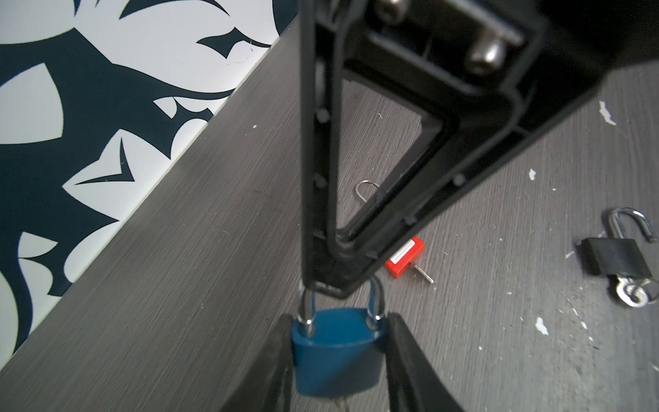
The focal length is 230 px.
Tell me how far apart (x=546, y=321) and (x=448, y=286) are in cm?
7.3

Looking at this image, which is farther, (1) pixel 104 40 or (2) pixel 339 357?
(1) pixel 104 40

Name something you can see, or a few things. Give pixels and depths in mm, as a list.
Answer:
- blue padlock (335, 356): 85 mm
- shackle (375, 303): 88 mm

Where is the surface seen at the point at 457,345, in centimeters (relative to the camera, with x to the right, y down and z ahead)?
(9.8, 11.4, 18.9)

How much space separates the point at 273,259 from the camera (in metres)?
0.27

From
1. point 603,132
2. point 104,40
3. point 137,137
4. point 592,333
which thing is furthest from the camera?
point 137,137

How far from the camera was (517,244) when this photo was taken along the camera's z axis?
21.4 centimetres

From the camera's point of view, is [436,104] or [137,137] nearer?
[436,104]

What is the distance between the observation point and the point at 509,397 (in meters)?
0.17

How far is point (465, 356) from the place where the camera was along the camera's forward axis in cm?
18.4

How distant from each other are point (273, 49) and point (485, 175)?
583 millimetres

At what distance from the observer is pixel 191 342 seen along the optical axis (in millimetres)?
243

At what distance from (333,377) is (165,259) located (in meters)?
0.32

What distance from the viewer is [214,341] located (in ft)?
0.78

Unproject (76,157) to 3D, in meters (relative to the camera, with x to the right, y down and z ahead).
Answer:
(-0.373, -0.052, 0.328)

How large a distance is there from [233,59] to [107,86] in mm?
233

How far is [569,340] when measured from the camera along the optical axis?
0.17m

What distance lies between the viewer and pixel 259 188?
32.6 cm
